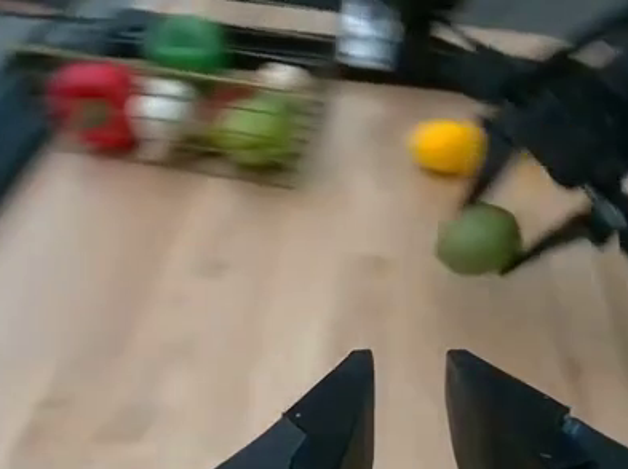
### Does the round green lime-like fruit at pixel (480,238) measure less than 0.033 metres in width?
No.

### If a person carried the round green lime-like fruit at pixel (480,238) to the lemon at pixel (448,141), would they be moving it farther from the camera or closer to the camera?
Farther.

### With respect to the image's vertical axis, is the round green lime-like fruit at pixel (480,238) displaced down or up from the lemon?
Down.

### which way would the round green lime-like fruit at pixel (480,238) have to go, left or right, to be in the middle of the frame horizontally?
Left.

